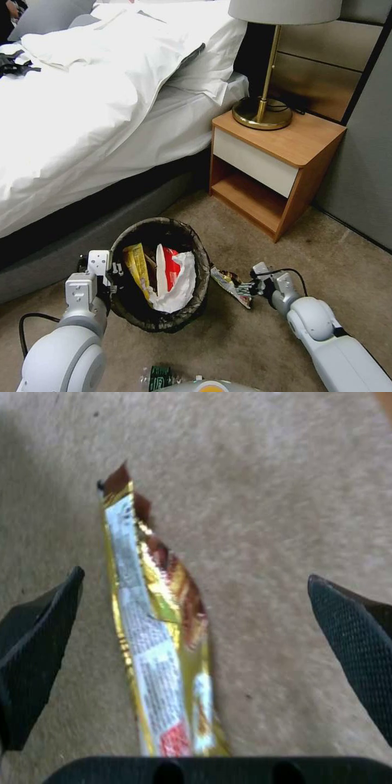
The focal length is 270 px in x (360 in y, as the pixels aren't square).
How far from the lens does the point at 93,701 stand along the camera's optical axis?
17.4cm

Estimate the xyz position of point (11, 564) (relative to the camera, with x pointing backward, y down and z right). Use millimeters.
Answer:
(-200, -14, -147)

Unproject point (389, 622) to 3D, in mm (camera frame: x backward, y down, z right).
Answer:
(-87, 8, 61)

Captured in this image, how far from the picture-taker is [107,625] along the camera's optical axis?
191 millimetres

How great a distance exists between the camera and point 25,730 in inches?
3.07

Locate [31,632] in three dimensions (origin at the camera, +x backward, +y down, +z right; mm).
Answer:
(-80, 11, -52)

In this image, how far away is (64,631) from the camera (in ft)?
0.33

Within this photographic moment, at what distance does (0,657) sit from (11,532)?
0.18 metres

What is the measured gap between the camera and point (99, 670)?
18.1 centimetres

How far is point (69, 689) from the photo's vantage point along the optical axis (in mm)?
176

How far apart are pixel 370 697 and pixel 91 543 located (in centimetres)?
19.3

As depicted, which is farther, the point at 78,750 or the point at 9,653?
the point at 78,750

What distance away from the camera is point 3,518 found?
21.2 centimetres

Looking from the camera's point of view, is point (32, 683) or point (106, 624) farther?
point (106, 624)

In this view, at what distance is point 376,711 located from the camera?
88 mm

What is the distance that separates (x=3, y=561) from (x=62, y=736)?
4.59 inches

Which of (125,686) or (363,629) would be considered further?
(125,686)

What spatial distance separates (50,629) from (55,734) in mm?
106

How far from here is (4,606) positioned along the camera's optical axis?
7.48 inches

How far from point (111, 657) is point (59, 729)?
1.89 inches

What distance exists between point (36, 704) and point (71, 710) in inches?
3.90
